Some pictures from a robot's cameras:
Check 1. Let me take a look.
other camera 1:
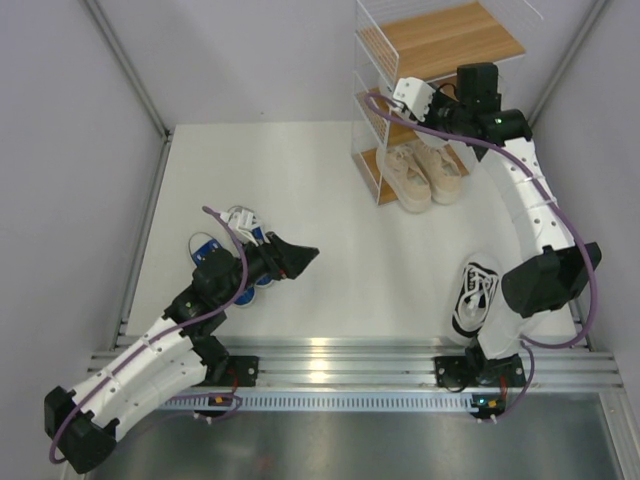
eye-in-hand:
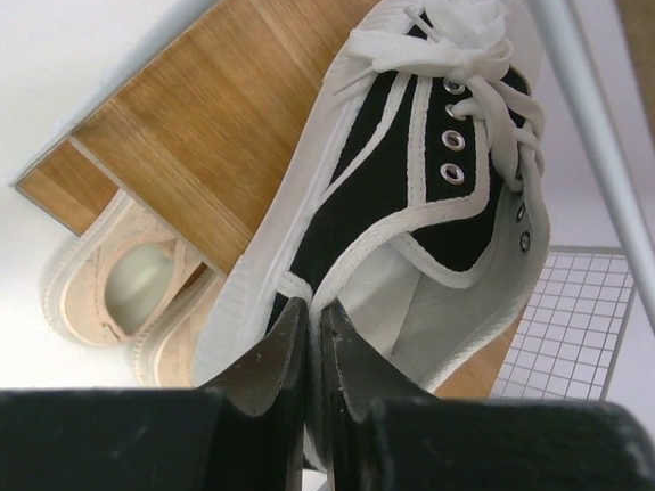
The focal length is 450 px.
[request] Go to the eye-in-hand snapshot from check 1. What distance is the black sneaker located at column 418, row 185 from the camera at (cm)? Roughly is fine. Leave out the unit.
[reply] 15
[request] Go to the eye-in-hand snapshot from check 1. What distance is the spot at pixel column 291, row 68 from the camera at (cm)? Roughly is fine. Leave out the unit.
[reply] 20
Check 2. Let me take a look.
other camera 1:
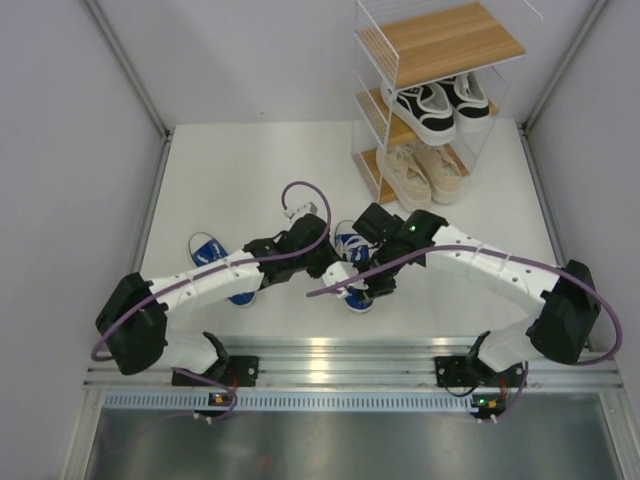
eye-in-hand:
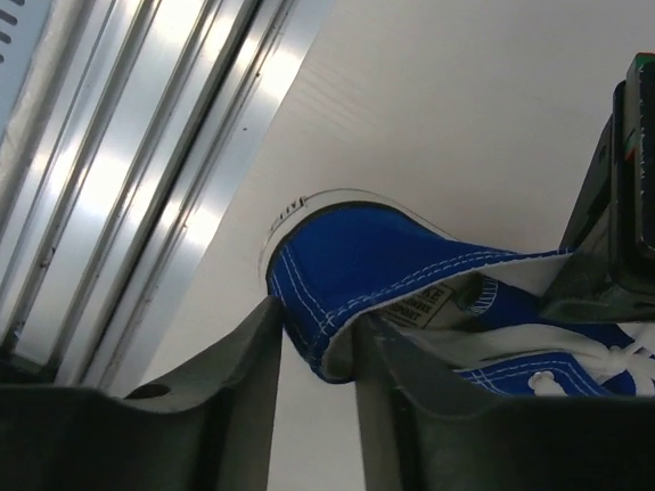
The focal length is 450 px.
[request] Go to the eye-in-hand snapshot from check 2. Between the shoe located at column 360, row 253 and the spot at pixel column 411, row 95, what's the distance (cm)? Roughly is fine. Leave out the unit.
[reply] 14
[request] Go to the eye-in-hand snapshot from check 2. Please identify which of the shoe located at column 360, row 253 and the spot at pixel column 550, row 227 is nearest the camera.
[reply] shoe located at column 360, row 253
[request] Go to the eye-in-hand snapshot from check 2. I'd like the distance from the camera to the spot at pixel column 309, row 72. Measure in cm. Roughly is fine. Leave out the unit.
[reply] 25
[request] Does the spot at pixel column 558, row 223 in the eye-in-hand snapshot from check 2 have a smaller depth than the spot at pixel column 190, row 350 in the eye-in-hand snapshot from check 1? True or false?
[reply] True
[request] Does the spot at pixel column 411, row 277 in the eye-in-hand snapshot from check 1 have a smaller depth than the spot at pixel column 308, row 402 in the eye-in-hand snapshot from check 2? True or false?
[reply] True
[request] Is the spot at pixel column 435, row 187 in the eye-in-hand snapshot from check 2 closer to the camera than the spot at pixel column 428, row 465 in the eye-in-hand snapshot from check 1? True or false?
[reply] False
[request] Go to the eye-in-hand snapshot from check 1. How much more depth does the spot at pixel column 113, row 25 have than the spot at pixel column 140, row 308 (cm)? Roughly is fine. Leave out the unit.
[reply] 6
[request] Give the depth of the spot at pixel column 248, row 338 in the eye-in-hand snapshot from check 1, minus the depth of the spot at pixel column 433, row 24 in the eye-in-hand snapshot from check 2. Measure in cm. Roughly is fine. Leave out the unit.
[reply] -10
